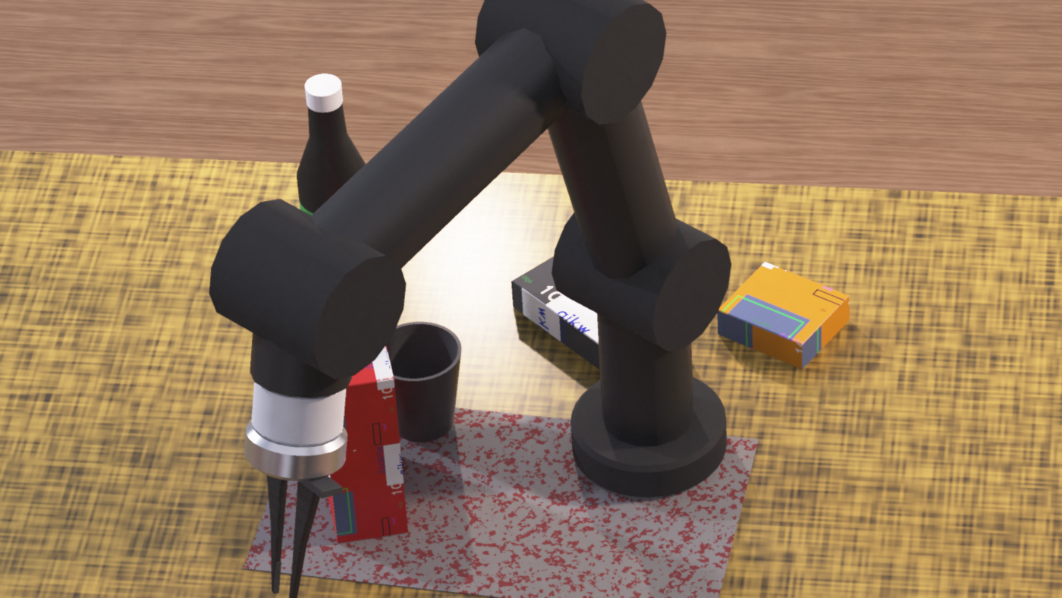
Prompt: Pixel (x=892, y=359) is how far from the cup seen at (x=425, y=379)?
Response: Approx. 0.40 m

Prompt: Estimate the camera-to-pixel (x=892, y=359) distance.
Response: Approx. 3.66 m

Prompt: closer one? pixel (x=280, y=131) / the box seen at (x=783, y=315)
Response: The box seen at (x=783, y=315)

